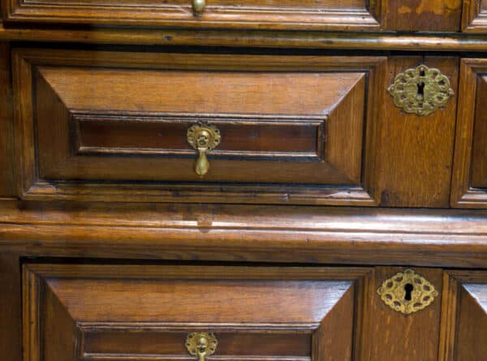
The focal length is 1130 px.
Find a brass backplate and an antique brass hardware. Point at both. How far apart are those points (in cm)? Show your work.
Brass backplate: pixel (407, 292), depth ~ 129.1 cm
Antique brass hardware: pixel (420, 90), depth ~ 124.8 cm
Difference in the image plane ~ 22.8 cm
Depth difference = 129.1 - 124.8 = 4.3 cm
Total distance = sqrt(difference in the image plane**2 + depth difference**2) = sqrt(22.8**2 + 4.3**2) = 23.2 cm
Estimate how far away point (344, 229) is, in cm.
126.2
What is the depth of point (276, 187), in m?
1.272
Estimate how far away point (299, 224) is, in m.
1.267
